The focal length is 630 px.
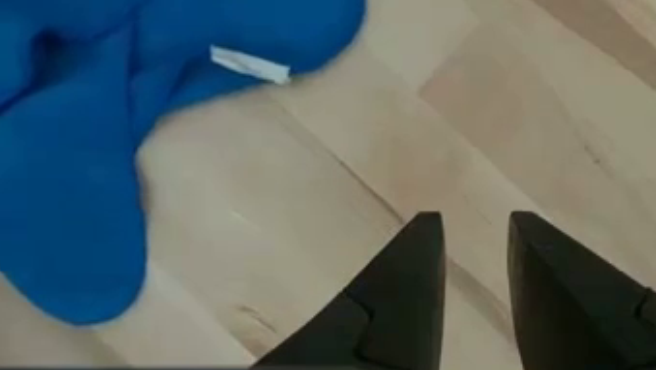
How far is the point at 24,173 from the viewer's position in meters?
0.278

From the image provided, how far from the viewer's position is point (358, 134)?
289 millimetres

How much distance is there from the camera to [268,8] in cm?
28.7

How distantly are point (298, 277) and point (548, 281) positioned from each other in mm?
226

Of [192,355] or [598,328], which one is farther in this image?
[192,355]

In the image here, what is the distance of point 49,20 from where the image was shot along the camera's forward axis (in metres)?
0.277

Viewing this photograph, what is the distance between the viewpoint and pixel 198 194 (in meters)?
0.299

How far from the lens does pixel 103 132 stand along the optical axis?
0.940ft

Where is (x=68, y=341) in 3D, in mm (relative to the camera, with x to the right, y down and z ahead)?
(-115, 70, 309)

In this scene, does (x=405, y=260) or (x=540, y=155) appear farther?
(x=540, y=155)

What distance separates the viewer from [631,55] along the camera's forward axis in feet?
0.891

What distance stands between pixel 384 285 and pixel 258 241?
0.733 feet

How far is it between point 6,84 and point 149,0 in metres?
0.068

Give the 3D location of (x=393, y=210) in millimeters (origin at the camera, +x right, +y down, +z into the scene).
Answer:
(31, 11, 289)

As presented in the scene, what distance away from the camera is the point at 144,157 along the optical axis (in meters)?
0.301

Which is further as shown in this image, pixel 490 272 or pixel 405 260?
pixel 490 272

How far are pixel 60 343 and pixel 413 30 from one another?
214 millimetres

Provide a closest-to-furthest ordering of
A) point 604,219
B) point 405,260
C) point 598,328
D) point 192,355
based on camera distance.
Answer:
point 598,328 < point 405,260 < point 604,219 < point 192,355

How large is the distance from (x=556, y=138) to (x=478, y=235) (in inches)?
2.28

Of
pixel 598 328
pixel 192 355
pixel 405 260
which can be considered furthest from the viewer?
pixel 192 355

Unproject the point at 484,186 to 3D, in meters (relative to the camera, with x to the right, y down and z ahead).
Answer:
(0.073, 0.001, 0.284)

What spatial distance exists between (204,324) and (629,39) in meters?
0.237

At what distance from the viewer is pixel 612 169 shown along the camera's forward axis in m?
0.276
